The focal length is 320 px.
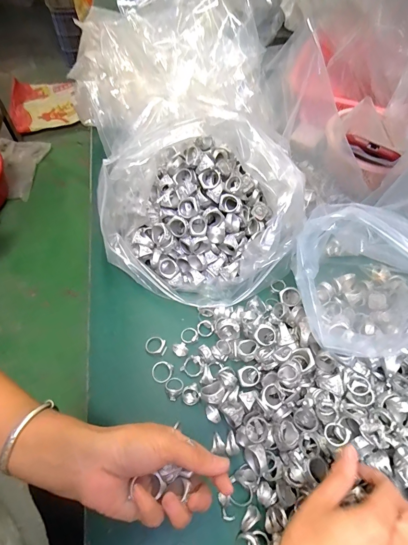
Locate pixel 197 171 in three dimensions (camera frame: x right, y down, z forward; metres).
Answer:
(-0.009, -0.132, 0.411)

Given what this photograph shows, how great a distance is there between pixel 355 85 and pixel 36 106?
1517 millimetres

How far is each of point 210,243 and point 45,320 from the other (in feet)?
3.122

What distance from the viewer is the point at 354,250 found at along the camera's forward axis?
471 millimetres

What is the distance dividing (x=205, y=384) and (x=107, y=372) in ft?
0.378

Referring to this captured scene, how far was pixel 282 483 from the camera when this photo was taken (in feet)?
1.047

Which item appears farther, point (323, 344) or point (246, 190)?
point (246, 190)

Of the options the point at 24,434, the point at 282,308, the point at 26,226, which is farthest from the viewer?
the point at 26,226

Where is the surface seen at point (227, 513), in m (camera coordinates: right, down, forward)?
(0.023, 0.237, 0.312)

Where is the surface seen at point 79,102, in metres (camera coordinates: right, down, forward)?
(-0.206, -0.281, 0.522)

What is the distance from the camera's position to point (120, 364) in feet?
1.238

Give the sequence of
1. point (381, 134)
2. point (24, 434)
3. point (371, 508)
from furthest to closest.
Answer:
1. point (381, 134)
2. point (24, 434)
3. point (371, 508)

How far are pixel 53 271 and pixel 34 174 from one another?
0.505 m

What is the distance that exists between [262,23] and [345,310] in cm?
71.7

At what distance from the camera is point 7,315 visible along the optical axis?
1.123 metres

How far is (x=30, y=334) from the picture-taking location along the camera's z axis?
112.6cm

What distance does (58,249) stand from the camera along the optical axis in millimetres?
1275

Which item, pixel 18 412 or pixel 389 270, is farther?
pixel 389 270

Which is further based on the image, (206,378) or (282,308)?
(282,308)

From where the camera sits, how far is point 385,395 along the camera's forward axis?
12.09 inches

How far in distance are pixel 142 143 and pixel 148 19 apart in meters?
0.410

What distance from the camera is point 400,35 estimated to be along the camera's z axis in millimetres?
491

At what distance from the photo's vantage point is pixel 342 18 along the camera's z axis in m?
0.578
